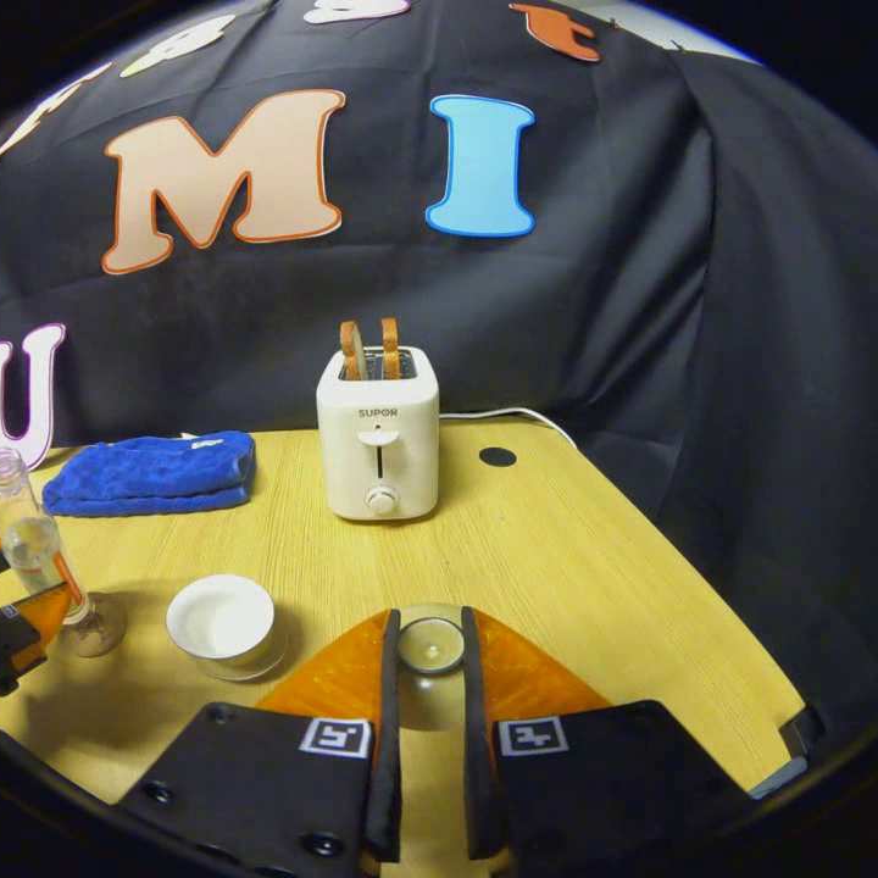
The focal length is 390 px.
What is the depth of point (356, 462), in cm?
38.9
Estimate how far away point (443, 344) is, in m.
0.597
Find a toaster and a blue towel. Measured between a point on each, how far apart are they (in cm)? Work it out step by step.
Toaster: pixel (378, 412), depth ≈ 36.4 cm
Blue towel: pixel (140, 477), depth ≈ 43.4 cm
Gap in the image plane ≈ 36.2 cm
Depth gap = 43.4 - 36.4 = 7.0 cm
Straight-line distance = √(gap in the image plane² + depth gap²) = √(36.2² + 7.0²) = 36.9 cm
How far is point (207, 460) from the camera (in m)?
0.472
